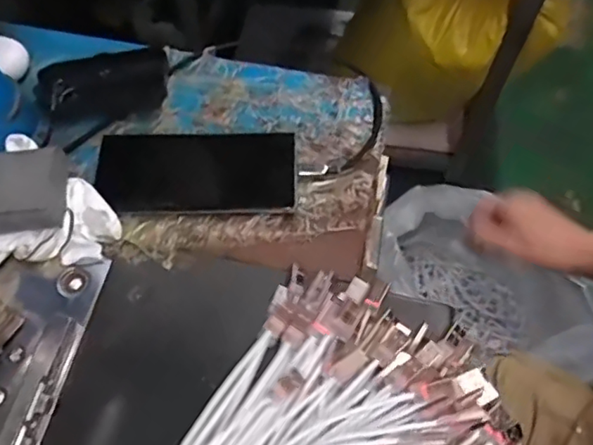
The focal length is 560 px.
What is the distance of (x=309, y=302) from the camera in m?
0.402

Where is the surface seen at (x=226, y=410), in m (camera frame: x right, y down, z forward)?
(-0.046, 0.124, 0.369)

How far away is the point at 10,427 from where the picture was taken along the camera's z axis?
36.1 cm

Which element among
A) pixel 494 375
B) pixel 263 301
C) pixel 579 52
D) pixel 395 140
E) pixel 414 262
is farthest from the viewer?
pixel 579 52

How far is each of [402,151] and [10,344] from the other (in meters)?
1.056

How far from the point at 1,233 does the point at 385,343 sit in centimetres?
28.6

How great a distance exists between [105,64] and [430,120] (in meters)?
0.929

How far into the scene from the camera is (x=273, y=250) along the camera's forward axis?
0.426 metres

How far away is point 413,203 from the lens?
87.3 centimetres

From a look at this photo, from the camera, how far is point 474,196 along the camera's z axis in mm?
827

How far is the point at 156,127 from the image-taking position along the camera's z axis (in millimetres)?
477

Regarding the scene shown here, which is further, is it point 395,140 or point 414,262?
point 395,140

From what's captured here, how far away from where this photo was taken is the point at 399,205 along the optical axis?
2.913ft

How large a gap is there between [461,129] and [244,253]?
0.962 metres

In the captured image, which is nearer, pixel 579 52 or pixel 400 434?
pixel 400 434

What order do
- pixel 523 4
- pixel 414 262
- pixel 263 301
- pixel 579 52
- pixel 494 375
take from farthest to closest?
pixel 579 52
pixel 414 262
pixel 523 4
pixel 494 375
pixel 263 301

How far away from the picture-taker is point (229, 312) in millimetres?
419

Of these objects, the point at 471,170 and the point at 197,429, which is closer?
the point at 197,429

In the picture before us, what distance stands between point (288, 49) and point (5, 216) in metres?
1.276

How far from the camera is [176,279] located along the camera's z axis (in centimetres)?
42.4

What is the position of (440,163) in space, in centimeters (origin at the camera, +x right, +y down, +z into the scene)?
(34.2, -14.1, 132.4)

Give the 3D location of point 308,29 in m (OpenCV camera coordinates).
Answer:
(0.032, -0.514, 1.490)

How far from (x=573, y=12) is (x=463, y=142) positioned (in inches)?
22.97
